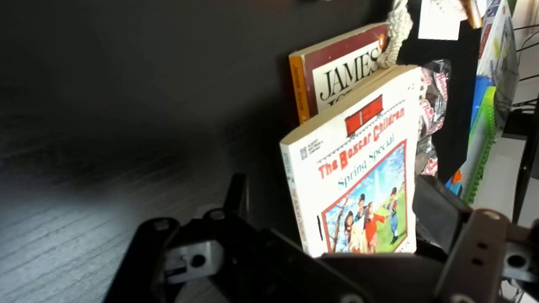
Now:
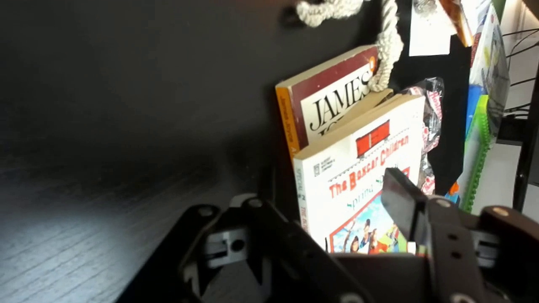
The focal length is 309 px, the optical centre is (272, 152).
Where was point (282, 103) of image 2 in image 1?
[295, 72]
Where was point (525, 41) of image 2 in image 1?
[536, 36]
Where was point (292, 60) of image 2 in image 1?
[305, 32]
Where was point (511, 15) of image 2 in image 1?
[524, 9]
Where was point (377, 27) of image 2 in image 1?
[388, 5]
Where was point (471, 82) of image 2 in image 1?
[480, 73]
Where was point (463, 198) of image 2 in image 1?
[466, 188]
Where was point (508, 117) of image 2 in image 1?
[515, 111]
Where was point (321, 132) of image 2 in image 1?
[331, 102]
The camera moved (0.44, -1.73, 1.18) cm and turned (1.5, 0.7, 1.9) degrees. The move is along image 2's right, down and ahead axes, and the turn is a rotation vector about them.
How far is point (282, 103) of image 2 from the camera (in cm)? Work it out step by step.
In image 1: (295, 72)
Lens distortion: small
With the camera's turn undone = (295, 72) rotated by (-1.5, -0.7, -1.9) degrees = (289, 80)
Parallax in y = 80 − 103 = -23 px
Pixels from centre = 80 − 152 = -72 px
Depth = (focal length × move down − pixels from centre × move ahead) ÷ parallax = (309 × (-1.73) − (-72) × 1.18) ÷ (-23) = (-534.57 − (-84.96)) ÷ (-23) = -449.61 ÷ (-23) = 19.5 cm
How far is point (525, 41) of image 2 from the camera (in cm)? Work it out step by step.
In image 1: (536, 36)
Lens distortion: small
With the camera's turn undone = (536, 36) rotated by (-1.5, -0.7, -1.9) degrees = (523, 38)
Parallax in y = 38 − 41 = -3 px, too small to triangulate
Depth by eye ≈ 114.2 cm
